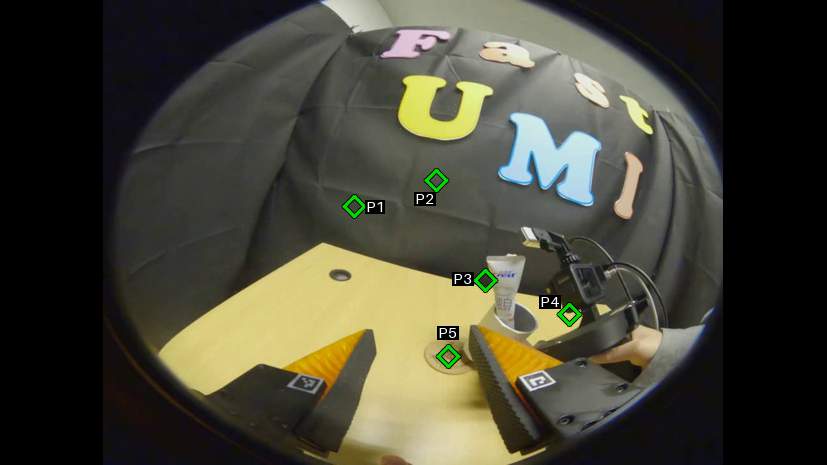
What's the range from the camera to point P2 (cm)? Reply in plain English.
Estimated at 75.8cm.
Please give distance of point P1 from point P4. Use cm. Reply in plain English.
I get 98.2cm.
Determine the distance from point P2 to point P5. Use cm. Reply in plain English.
It's about 65.7cm.
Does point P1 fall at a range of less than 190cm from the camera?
Yes.
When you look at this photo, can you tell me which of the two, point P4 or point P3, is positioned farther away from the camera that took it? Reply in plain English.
Point P3, by depth.
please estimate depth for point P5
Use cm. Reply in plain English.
Roughly 34.1cm.
